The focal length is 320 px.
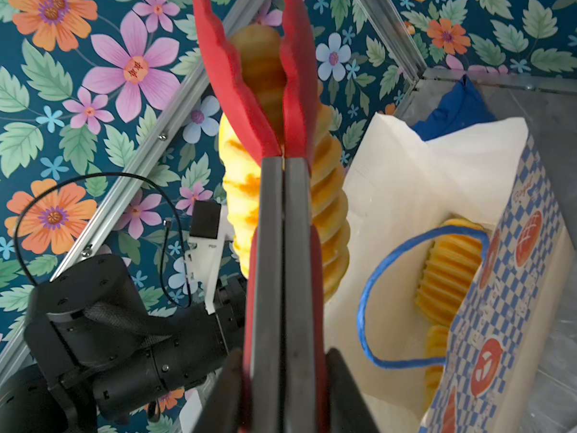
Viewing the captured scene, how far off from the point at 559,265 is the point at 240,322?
0.359 m

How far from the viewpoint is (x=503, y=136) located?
0.845 ft

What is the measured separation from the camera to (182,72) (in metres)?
0.508

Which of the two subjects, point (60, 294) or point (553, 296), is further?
point (553, 296)

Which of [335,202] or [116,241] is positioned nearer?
[335,202]

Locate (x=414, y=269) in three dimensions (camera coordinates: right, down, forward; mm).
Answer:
(163, 62, 430)

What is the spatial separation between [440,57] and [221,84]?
69.9cm

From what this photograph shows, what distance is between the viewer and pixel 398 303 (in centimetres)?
42.7

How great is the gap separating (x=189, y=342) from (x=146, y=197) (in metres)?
0.356

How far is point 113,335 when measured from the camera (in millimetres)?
246

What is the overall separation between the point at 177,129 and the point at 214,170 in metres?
0.122

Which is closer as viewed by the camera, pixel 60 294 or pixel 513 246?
pixel 60 294

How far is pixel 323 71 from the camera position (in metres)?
0.635

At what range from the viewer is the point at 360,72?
26.78 inches

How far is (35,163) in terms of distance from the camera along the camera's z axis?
1.519 ft

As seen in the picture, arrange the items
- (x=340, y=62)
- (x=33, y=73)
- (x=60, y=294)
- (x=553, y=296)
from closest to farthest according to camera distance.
(x=60, y=294), (x=553, y=296), (x=33, y=73), (x=340, y=62)

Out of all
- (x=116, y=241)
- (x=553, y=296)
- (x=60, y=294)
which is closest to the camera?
(x=60, y=294)

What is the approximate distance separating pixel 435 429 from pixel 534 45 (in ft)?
1.780

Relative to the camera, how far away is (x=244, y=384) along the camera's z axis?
0.082 meters

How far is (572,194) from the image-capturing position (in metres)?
0.442

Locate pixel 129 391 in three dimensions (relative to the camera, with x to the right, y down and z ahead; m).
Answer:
(-0.129, 0.131, 0.274)

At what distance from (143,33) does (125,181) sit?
0.214m

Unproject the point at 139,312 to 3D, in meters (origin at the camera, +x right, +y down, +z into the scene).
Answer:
(-0.115, 0.068, 0.256)
